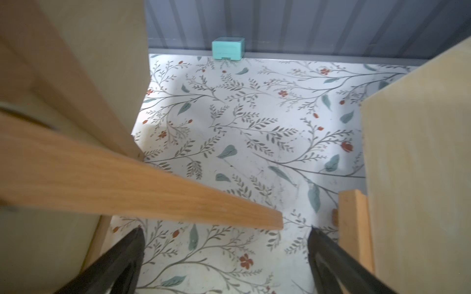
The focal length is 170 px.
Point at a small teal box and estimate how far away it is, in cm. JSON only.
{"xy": [228, 46], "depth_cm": 31.5}
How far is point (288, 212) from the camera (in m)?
0.204
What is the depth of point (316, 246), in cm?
9.2
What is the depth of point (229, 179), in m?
0.229
